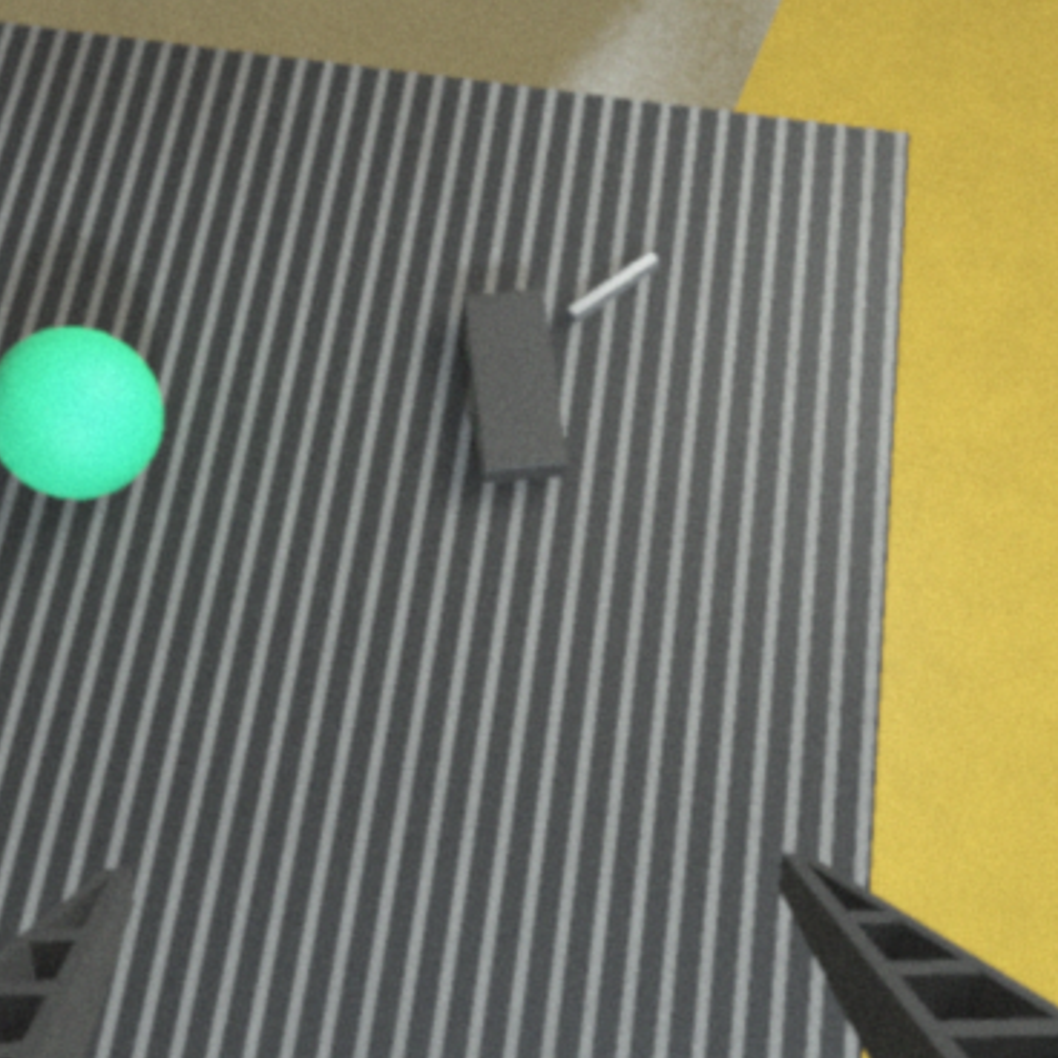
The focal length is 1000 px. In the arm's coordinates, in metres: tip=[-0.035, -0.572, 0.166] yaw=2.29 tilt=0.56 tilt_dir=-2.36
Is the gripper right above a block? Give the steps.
Block: pixel (513, 386)
Spot straight below the gripper: (444, 844)
Gap right in the picture ≈ 0.033 m
Gap up in the picture ≈ 0.180 m
Picture right, in the arm's axes = (cos(yaw), sin(yaw)) = (cos(2.29), sin(2.29)) = (-0.659, 0.752)
Picture up, in the arm's axes = (-sin(yaw), cos(yaw)) = (-0.752, -0.659)
Move = gap right * picture right + gap up * picture up = 0.033 * (-0.659, 0.752) + 0.180 * (-0.752, -0.659) = (-0.157, -0.094) m
Target = tip + move = (-0.035, -0.572) + (-0.157, -0.094) = (-0.192, -0.666) m
Distance to move = sqrt((-0.157)^2 + (-0.094)^2) = 0.183 m
Lined up (within 0.02 m)? 0.183 >= 0.02, so no
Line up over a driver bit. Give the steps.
Driver bit: pixel (610, 288)
Spot straight below the gripper: (444, 844)
Gap right in the picture ≈ 0.078 m
Gap up in the picture ≈ 0.228 m
Picture right, in the arm's axes = (cos(yaw), sin(yaw)) = (cos(2.29), sin(2.29)) = (-0.659, 0.752)
Picture up, in the arm's axes = (-sin(yaw), cos(yaw)) = (-0.752, -0.659)
Move = gap right * picture right + gap up * picture up = 0.078 * (-0.659, 0.752) + 0.228 * (-0.752, -0.659) = (-0.223, -0.092) m
Target = tip + move = (-0.035, -0.572) + (-0.223, -0.092) = (-0.258, -0.664) m
Distance to move = sqrt((-0.223)^2 + (-0.092)^2) = 0.241 m
Already lined up (within 0.02 m)? 0.241 >= 0.02, so no
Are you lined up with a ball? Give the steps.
Ball: pixel (73, 412)
Spot straight below the gripper: (444, 844)
Gap right in the picture ≈ -0.131 m
Gap up in the picture ≈ 0.154 m
Picture right, in the arm's axes = (cos(yaw), sin(yaw)) = (cos(2.29), sin(2.29)) = (-0.659, 0.752)
Picture up, in the arm's axes = (-sin(yaw), cos(yaw)) = (-0.752, -0.659)
Move = gap right * picture right + gap up * picture up = -0.131 * (-0.659, 0.752) + 0.154 * (-0.752, -0.659) = (-0.029, -0.200) m
Target = tip + move = (-0.035, -0.572) + (-0.029, -0.200) = (-0.064, -0.772) m
Distance to move = sqrt((-0.029)^2 + (-0.200)^2) = 0.202 m
Lined up (within 0.02 m)? 0.202 >= 0.02, so no
